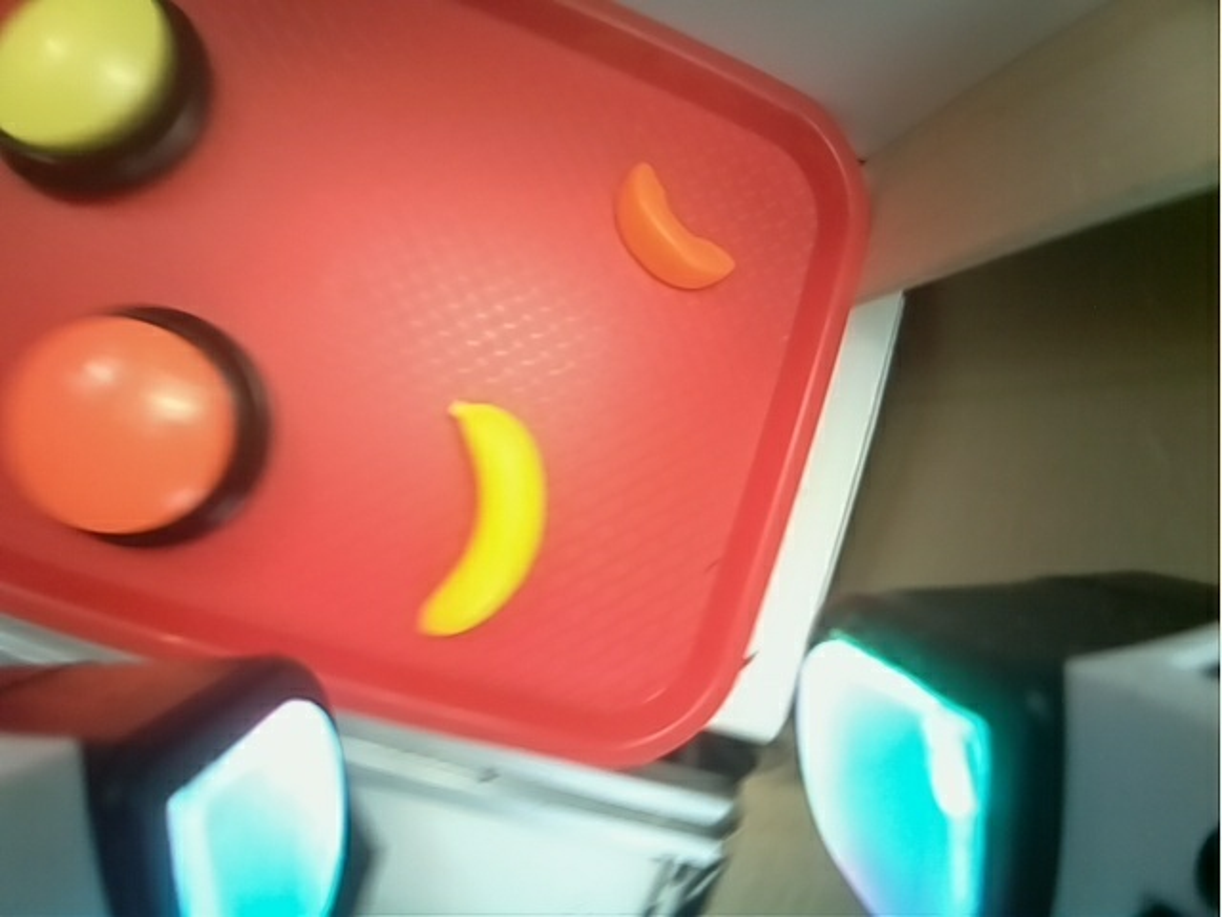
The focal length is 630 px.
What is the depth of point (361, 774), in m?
0.260
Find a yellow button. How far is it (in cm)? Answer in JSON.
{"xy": [81, 67], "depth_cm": 19.4}
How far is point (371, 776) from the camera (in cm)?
26.1
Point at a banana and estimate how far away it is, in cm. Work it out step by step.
Position in the image: (489, 518)
Endpoints: (474, 628), (505, 410)
Apparent span = sqrt((505 - 474)^2 + (628 - 410)^2) = 220 px
Real span: about 8.8 cm
Depth = focal length * real span / apparent span = 630 * 8.8 / 220 = 25.2 cm
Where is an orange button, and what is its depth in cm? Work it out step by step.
Position in the image: (115, 425)
Endpoints: (78, 528), (159, 326)
Apparent span = sqrt((159 - 78)^2 + (528 - 326)^2) = 218 px
Real span: about 7.4 cm
Depth = focal length * real span / apparent span = 630 * 7.4 / 218 = 21.4 cm
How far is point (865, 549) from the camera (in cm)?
31.6
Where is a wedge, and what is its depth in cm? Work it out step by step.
Position in the image: (669, 232)
Endpoints: (620, 187), (708, 285)
Apparent span = sqrt((708 - 620)^2 + (285 - 187)^2) = 132 px
Real span: about 5.7 cm
Depth = focal length * real span / apparent span = 630 * 5.7 / 132 = 27.2 cm
